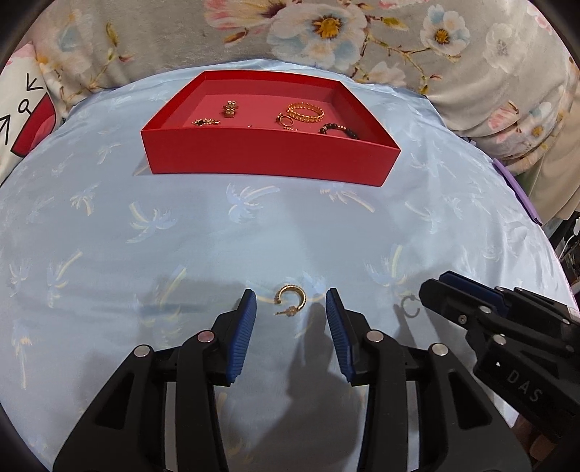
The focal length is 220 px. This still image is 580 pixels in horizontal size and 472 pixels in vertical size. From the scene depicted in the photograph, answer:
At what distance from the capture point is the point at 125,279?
118 millimetres

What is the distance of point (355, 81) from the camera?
0.466 metres

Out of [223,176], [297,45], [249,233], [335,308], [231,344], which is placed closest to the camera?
[231,344]

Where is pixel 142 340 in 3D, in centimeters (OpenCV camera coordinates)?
(-8.6, 6.1, 9.8)

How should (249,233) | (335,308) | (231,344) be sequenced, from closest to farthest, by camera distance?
(231,344)
(335,308)
(249,233)

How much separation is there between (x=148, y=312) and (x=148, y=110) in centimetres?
33.7

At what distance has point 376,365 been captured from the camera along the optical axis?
0.207 feet

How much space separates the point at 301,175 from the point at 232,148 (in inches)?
2.71

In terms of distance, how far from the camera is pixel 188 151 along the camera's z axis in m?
0.172

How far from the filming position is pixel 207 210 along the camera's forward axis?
0.167 meters

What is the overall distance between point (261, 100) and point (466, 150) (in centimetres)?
54.2

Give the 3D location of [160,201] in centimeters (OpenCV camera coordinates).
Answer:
(-11.0, -2.8, 16.5)

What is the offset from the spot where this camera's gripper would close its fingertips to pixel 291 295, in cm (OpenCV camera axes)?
(0.1, 0.3, 0.5)

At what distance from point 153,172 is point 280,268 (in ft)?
0.511

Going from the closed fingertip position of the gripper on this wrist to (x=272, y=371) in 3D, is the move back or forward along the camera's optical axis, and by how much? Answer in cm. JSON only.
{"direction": "back", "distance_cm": 2.7}

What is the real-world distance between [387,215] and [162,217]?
0.648 feet

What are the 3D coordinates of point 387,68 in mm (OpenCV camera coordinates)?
(255, -437, 422)

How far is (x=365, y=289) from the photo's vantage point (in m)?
0.145

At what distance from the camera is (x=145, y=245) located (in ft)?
0.450

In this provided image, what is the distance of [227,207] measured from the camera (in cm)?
17.2

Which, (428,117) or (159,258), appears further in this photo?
(428,117)

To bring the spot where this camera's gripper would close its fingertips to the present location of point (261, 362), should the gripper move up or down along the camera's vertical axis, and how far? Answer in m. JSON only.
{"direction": "down", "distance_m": 0.034}

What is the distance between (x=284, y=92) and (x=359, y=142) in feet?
0.799

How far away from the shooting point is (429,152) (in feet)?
1.080

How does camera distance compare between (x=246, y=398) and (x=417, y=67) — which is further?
(x=417, y=67)

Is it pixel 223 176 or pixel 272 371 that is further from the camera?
pixel 223 176

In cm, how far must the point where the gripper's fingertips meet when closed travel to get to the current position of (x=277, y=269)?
2.1
